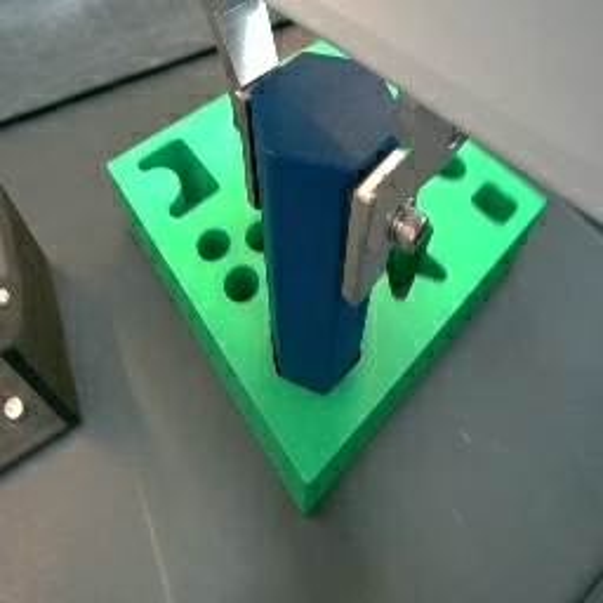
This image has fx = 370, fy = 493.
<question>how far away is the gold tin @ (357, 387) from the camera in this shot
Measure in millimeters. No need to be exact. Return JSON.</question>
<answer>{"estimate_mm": null}</answer>
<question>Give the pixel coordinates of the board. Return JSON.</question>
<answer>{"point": [328, 436]}</answer>
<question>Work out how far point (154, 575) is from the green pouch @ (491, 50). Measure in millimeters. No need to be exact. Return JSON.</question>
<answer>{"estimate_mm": null}</answer>
